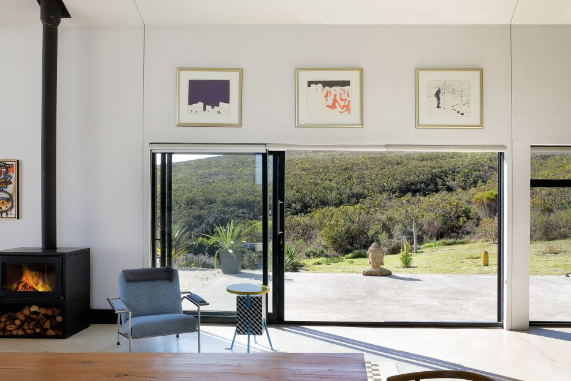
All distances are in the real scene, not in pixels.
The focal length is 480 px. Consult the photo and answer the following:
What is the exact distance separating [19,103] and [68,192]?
44.7 inches

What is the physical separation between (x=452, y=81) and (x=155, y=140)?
334 cm

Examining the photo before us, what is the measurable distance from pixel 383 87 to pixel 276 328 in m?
2.87

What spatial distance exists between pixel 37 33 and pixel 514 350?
601cm

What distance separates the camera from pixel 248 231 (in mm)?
5469

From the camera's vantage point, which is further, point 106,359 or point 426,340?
point 426,340

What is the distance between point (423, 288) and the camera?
5.48 m

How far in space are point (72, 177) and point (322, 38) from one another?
3200 millimetres

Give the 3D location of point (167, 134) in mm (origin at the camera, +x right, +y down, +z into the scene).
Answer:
(-1310, -625, 5408)

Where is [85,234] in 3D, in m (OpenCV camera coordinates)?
(-2.23, 0.50, 5.49)

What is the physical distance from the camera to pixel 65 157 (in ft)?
18.1

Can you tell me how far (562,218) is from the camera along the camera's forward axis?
17.4ft

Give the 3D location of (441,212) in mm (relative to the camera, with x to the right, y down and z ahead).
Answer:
(1805, 259, 5491)

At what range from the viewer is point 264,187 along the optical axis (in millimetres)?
5426

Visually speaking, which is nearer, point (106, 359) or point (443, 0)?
point (106, 359)

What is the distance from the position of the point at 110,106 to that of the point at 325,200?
2.64m

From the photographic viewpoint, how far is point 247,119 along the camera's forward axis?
17.5ft

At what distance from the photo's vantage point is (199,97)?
5347mm

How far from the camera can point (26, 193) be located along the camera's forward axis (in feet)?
18.2

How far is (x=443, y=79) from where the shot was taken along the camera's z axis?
16.9 feet

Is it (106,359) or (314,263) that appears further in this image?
(314,263)
